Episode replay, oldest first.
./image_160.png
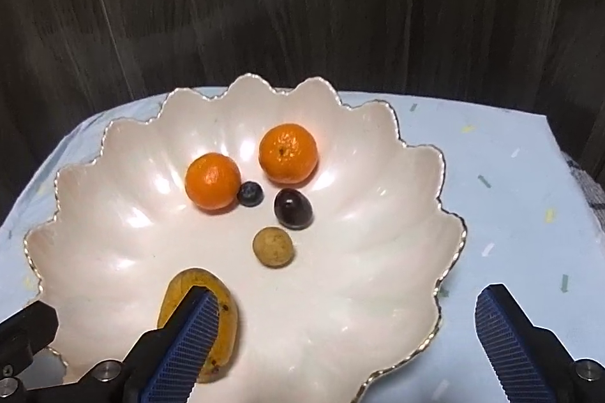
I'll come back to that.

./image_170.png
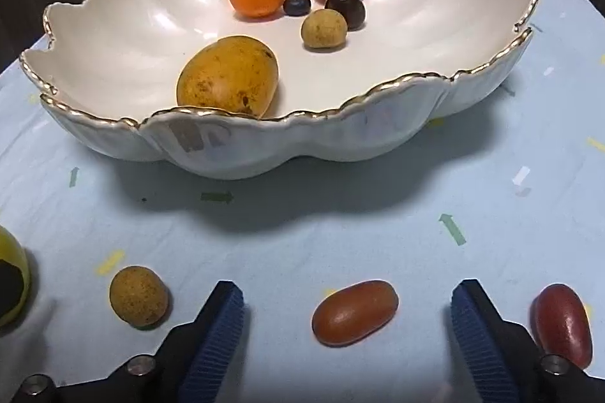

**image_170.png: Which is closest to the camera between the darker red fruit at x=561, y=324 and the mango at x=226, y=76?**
the darker red fruit

